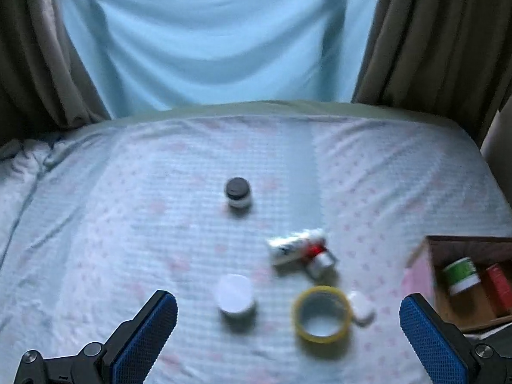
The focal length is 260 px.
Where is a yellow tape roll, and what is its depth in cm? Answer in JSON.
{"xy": [321, 300], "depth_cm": 44.6}
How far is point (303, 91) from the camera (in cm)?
89.2
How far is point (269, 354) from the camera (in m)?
0.395
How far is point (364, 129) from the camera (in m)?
0.731
